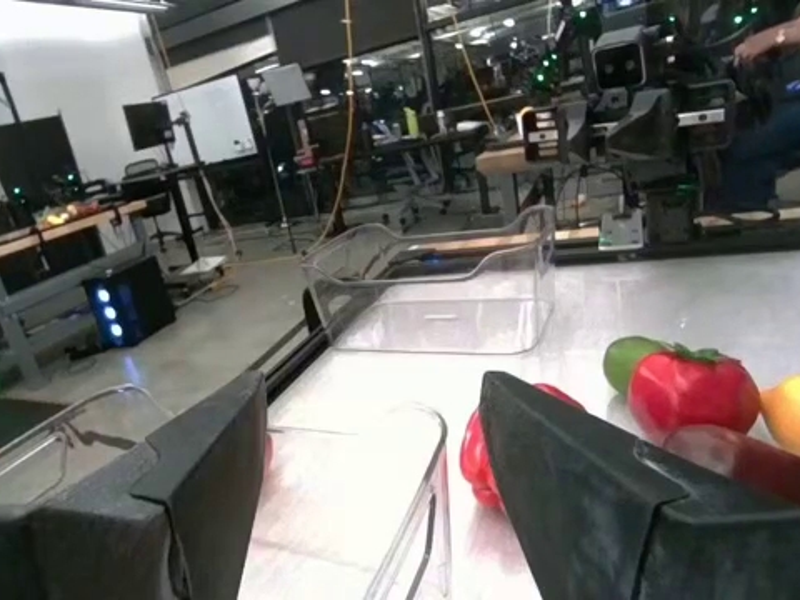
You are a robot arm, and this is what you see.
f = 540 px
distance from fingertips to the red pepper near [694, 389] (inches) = 11.6
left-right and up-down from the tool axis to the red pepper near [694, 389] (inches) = 8.2 right; 3.9 down
